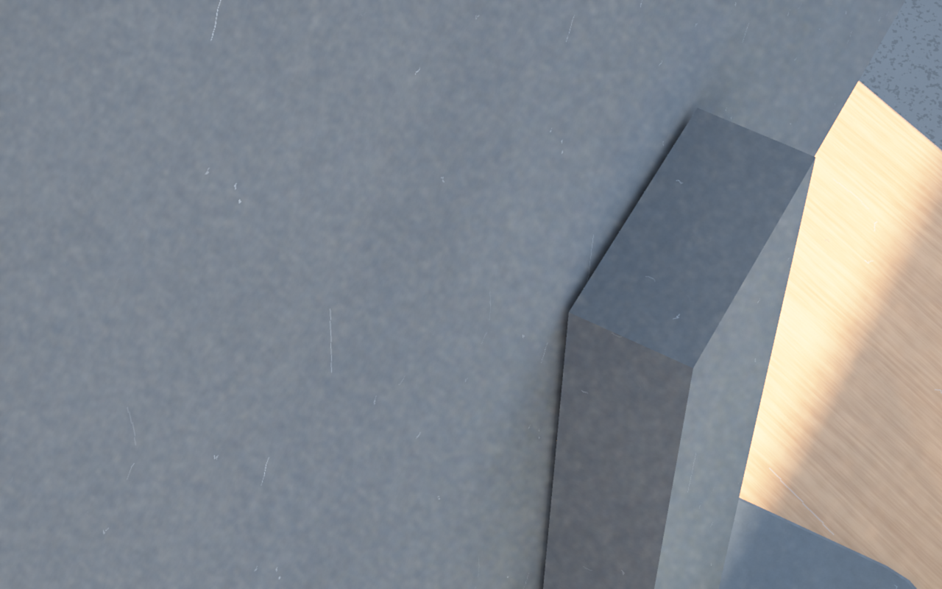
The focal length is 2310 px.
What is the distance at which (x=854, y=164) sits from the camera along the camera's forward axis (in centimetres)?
79.8

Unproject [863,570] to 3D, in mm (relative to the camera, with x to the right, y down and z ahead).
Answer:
(118, 83, 696)

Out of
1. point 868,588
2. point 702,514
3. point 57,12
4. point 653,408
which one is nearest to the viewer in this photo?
point 57,12

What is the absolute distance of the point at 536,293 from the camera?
398 millimetres

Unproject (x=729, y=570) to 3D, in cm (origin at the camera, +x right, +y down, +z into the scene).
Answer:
(7.8, 8.3, 69.5)

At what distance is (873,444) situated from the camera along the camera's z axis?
73.3 cm

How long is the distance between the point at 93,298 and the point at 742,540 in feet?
1.606

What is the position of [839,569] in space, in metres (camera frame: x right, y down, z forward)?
(0.111, 0.083, 0.696)

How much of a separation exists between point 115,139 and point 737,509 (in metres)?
0.505

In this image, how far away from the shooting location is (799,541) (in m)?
0.701

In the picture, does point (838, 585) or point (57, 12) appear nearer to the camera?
point (57, 12)

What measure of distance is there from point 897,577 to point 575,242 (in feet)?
1.049

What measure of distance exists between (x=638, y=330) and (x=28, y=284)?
213 millimetres

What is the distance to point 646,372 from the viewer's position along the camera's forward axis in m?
0.422

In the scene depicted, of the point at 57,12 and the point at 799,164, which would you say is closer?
the point at 57,12

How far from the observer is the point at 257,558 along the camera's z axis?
31.7cm

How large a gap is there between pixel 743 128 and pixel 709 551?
0.433 ft

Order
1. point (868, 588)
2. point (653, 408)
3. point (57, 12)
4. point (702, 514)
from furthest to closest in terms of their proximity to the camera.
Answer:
point (868, 588) > point (702, 514) > point (653, 408) > point (57, 12)

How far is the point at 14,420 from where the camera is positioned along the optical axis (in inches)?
8.95

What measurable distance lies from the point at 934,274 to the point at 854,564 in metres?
0.122

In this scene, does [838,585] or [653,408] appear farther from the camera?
[838,585]

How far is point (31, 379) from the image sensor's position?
0.227 meters

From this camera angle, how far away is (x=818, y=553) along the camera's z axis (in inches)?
27.52
